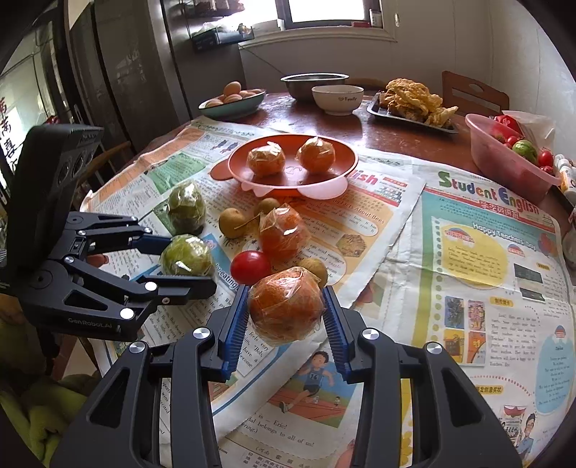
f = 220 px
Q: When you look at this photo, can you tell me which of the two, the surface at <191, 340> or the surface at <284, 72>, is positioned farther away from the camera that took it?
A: the surface at <284, 72>
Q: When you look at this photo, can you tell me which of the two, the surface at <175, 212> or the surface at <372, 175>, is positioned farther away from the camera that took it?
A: the surface at <372, 175>
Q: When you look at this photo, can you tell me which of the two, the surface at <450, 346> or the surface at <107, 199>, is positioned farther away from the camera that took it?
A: the surface at <107, 199>
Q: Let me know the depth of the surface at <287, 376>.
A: 118 millimeters
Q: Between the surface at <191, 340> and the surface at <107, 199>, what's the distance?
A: 417 millimeters
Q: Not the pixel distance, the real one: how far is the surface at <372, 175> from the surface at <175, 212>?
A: 221 millimeters
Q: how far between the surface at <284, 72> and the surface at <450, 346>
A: 1425 millimeters
